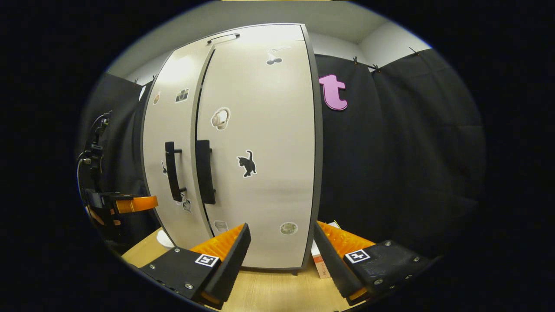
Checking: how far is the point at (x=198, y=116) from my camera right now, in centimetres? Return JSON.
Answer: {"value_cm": 26.2}
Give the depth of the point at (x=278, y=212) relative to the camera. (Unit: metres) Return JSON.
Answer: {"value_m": 0.291}
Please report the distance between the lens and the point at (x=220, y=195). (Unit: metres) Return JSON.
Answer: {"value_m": 0.280}
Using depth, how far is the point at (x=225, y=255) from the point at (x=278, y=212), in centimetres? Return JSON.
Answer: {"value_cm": 22.4}
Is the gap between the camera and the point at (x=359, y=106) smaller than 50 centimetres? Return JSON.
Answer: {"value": false}
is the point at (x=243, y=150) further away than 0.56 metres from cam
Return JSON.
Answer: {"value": false}
